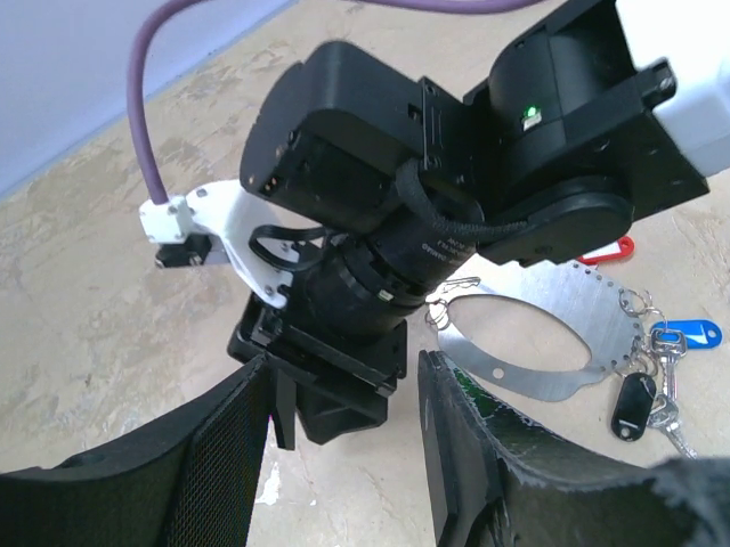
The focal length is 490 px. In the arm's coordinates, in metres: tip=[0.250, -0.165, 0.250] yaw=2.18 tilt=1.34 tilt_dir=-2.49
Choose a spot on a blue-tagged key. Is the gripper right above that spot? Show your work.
Blue-tagged key: pixel (702, 331)
Where the gripper would land: (425, 465)
Gap right in the picture ≈ 0.209 m
Gap up in the picture ≈ 0.087 m
Picture right, in the arm's axes = (cos(yaw), sin(yaw)) = (cos(2.18), sin(2.18)) = (-0.572, 0.820)
Picture up, in the arm's axes = (-sin(yaw), cos(yaw)) = (-0.820, -0.572)
Move = gap right × picture right + gap up × picture up = 0.209 × (-0.572, 0.820) + 0.087 × (-0.820, -0.572) = (-0.191, 0.122) m
Target = tip + move = (0.250, -0.165) + (-0.191, 0.122) = (0.059, -0.043) m
Distance to move = √((-0.191)² + 0.122²) = 0.227 m
Lined up (within 0.02 m)? 0.227 ≥ 0.02, so no
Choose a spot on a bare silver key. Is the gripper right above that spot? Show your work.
Bare silver key: pixel (664, 418)
Where the gripper would land: (425, 465)
Gap right in the picture ≈ 0.168 m
Gap up in the picture ≈ 0.026 m
Picture right, in the arm's axes = (cos(yaw), sin(yaw)) = (cos(2.18), sin(2.18)) = (-0.572, 0.820)
Picture up, in the arm's axes = (-sin(yaw), cos(yaw)) = (-0.820, -0.572)
Move = gap right × picture right + gap up × picture up = 0.168 × (-0.572, 0.820) + 0.026 × (-0.820, -0.572) = (-0.117, 0.123) m
Target = tip + move = (0.250, -0.165) + (-0.117, 0.123) = (0.133, -0.042) m
Distance to move = √((-0.117)² + 0.123²) = 0.170 m
Lined up (within 0.02 m)? 0.170 ≥ 0.02, so no
